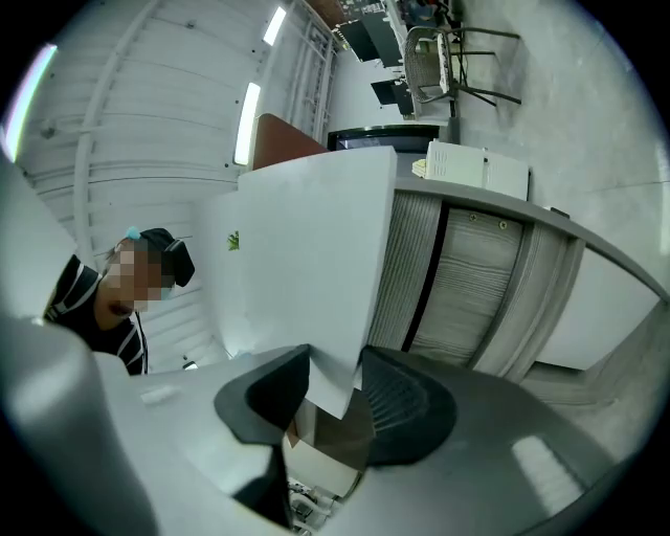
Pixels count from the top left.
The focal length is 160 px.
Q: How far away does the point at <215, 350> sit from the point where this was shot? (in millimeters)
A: 1969 millimeters or so.
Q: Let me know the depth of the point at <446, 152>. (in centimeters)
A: 53.3 centimeters.
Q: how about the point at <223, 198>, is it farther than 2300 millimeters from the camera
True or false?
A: false
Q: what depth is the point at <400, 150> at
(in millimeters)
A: Somewhere near 3129 millimeters.
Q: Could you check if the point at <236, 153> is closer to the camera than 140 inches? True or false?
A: true
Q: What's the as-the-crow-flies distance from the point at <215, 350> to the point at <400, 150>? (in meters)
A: I'd say 5.462 meters.
